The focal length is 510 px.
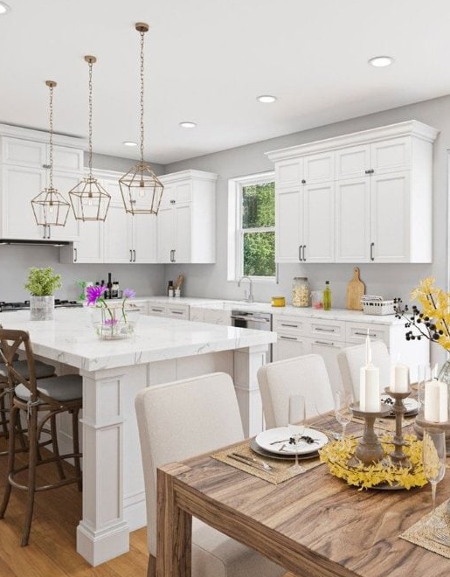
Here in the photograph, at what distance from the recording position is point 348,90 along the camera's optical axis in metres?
4.07

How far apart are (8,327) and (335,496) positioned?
2751 mm

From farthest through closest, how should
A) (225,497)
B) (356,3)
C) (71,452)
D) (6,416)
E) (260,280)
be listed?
(260,280) > (6,416) > (71,452) > (356,3) > (225,497)

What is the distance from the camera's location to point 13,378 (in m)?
2.74

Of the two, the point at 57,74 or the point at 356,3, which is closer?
the point at 356,3

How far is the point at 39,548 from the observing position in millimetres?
2458

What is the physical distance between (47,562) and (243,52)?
3168 mm

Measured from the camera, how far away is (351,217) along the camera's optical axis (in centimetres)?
454

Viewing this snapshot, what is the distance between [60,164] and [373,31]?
3636mm

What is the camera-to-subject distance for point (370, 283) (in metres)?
4.79

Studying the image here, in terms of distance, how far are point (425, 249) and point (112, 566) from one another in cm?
334

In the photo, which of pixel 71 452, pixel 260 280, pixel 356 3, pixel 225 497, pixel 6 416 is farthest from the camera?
pixel 260 280

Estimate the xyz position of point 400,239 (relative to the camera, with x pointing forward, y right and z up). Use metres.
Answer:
(4.20, 1.46, 0.40)

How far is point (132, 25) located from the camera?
3019 millimetres

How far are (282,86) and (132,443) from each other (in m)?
2.93

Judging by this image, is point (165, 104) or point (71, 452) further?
point (165, 104)

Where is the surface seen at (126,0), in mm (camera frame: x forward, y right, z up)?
(2738, -538, 1571)

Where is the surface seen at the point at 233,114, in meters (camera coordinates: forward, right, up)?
(4.77, 0.08, 1.64)

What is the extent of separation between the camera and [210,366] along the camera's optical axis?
9.61 feet

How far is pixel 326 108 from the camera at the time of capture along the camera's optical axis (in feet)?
14.9

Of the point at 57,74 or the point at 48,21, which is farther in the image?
the point at 57,74

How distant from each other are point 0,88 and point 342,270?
136 inches

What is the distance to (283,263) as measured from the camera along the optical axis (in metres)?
5.57
